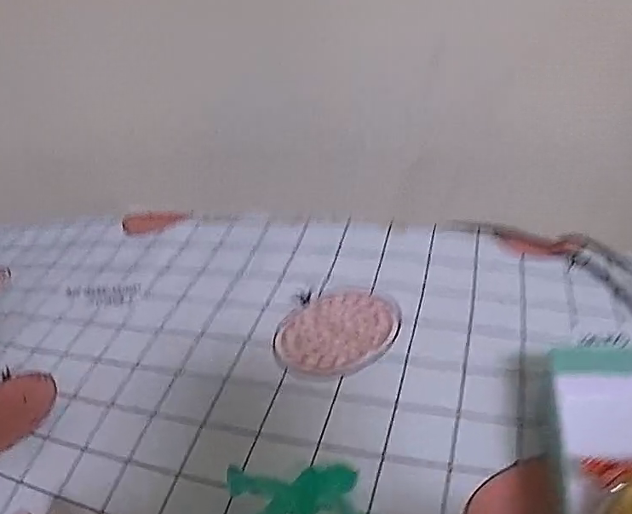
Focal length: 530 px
lens-to-point <469, 45> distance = 34.7 cm
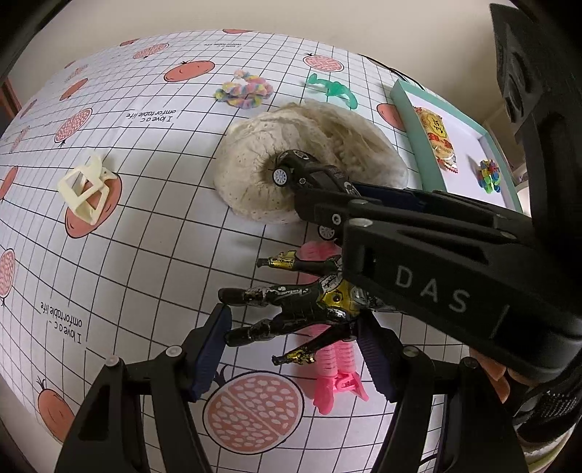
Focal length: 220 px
lens-to-point <153, 344> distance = 11.8 cm
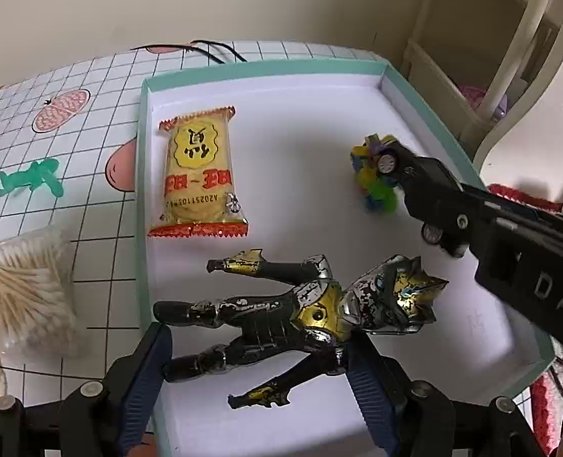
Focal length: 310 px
lens-to-point <93, 120> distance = 23.6 cm
